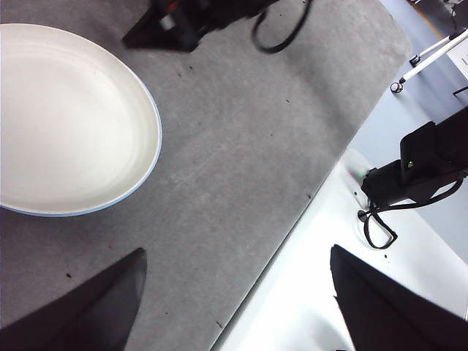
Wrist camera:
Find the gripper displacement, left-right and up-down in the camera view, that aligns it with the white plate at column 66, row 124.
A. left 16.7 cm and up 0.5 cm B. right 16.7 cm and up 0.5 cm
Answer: A
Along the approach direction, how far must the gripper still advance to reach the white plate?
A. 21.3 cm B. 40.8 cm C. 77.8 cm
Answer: A
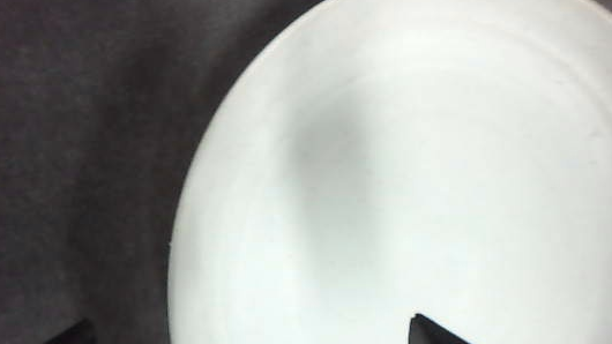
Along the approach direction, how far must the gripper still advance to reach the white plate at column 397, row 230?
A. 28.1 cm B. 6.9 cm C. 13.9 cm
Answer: B
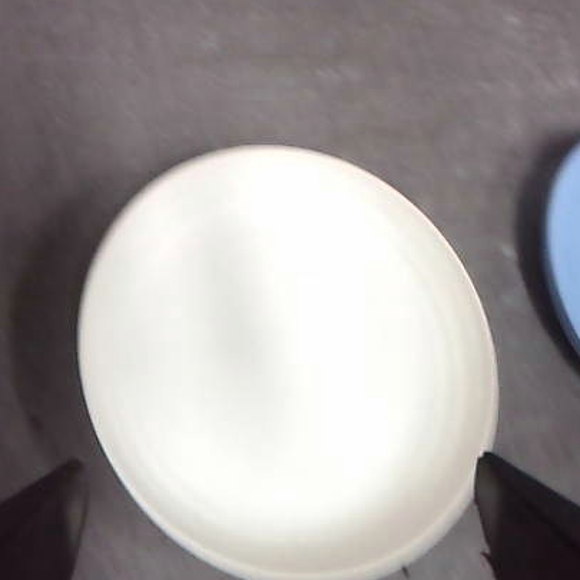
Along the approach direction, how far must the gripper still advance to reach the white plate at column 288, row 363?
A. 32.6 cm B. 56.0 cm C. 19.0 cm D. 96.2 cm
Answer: C
